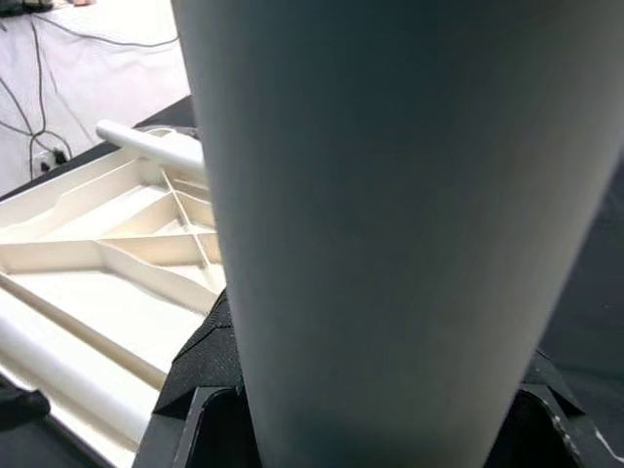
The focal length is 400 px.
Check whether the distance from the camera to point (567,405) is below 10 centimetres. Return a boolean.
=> true
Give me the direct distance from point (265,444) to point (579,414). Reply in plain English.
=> Taking depth into account, point (265,444) and point (579,414) are 5.0 centimetres apart.
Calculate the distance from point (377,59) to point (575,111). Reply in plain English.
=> Point (377,59) and point (575,111) sit about 2.0 centimetres from each other.
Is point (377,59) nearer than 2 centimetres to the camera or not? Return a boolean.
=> false
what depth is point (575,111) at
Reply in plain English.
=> From where the picture was taken, point (575,111) is about 3.9 centimetres away.
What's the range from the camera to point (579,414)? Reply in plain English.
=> In this image, the depth of point (579,414) is roughly 6.2 centimetres.
